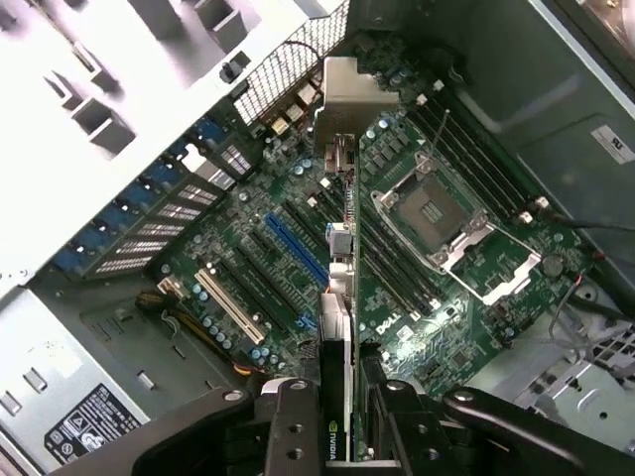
Find the depth of pixel (57, 330). Round it. Answer: Around 22 centimeters
What depth would a depth sensor at the camera report for pixel (63, 103)? Round it. Answer: Around 36 centimeters
Any idea how far pixel (556, 403) is from pixel (603, 36)? Round it. Answer: Around 25 centimeters
Compute the norm of the vector from pixel (471, 448) to pixel (57, 330). Round it. Answer: Around 23 centimeters
Report the depth value at pixel (603, 36). Round it. Answer: Around 22 centimeters
